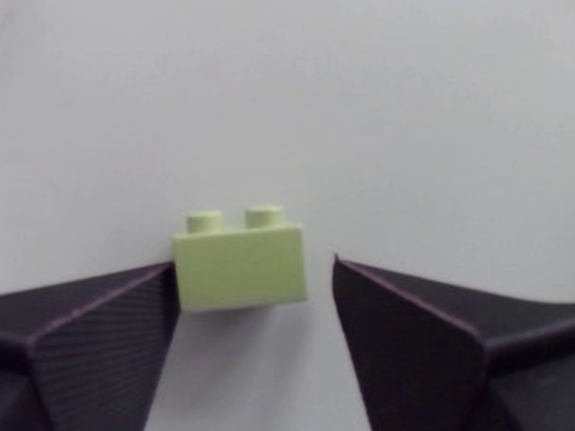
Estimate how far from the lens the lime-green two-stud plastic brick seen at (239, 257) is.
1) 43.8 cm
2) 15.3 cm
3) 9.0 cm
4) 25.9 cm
3) 9.0 cm
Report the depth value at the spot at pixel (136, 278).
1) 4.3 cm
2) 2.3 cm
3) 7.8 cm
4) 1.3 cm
3) 7.8 cm
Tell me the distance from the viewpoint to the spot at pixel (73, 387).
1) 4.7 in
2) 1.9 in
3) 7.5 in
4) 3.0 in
2) 1.9 in
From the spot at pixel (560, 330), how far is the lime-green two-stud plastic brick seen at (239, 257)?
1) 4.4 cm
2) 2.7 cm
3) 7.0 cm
3) 7.0 cm
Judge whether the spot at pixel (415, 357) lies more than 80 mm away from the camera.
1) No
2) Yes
1) No
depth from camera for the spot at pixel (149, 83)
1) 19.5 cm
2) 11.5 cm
2) 11.5 cm
